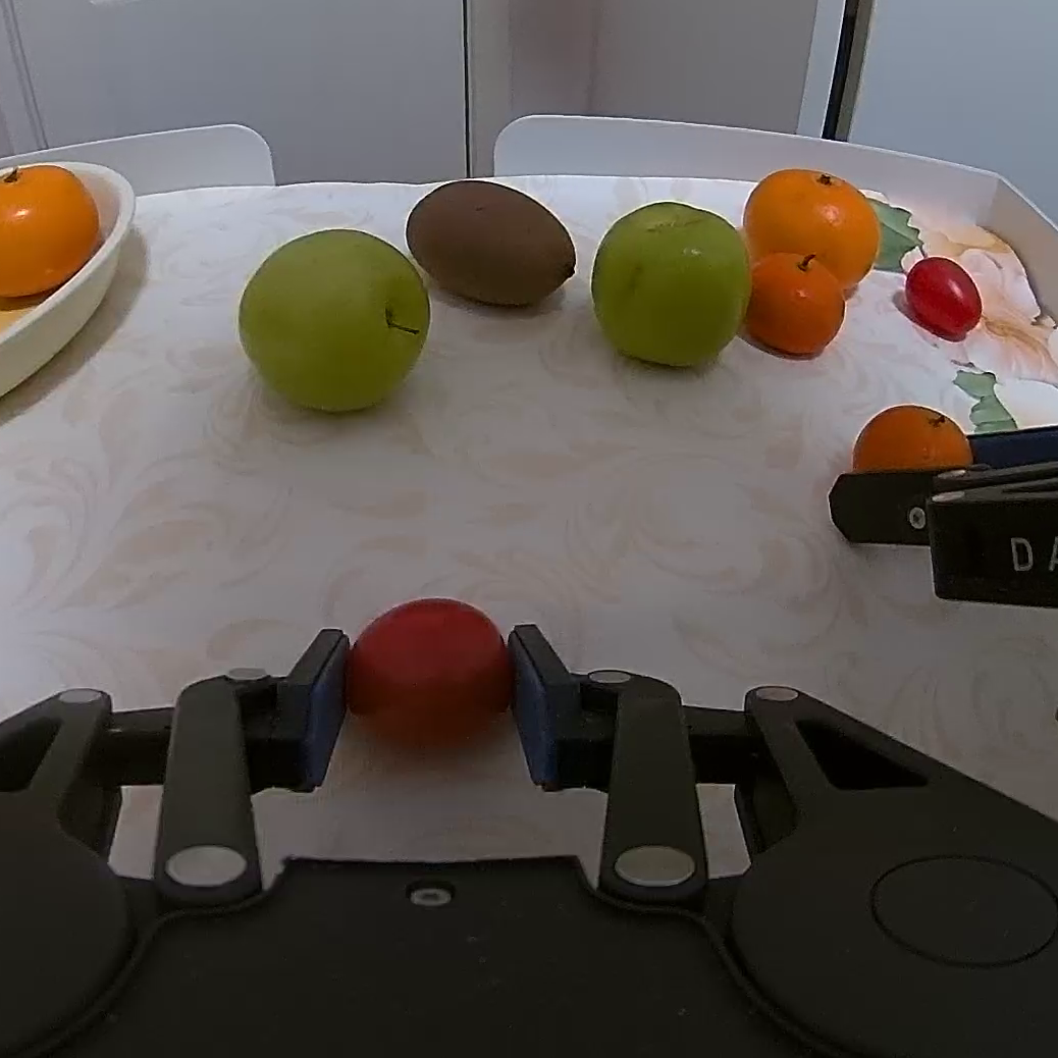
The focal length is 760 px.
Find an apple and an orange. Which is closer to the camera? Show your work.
Apple: pixel (336, 310), depth ≈ 20.3 cm
Orange: pixel (31, 227), depth ≈ 25.6 cm
Comparison: 20.3 < 25.6
Answer: apple
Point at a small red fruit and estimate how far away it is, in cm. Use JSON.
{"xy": [942, 296], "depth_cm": 25.1}
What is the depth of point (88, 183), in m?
0.310
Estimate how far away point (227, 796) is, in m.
0.073
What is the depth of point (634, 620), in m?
0.176
